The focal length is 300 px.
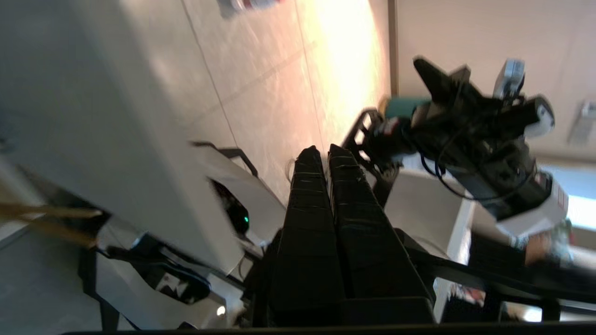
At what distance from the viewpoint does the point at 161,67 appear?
0.948 metres

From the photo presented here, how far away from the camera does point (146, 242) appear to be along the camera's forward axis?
2.458 ft

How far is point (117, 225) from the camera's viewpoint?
2.261 ft

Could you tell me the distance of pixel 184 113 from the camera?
1052 mm

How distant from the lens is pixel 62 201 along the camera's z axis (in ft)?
2.594
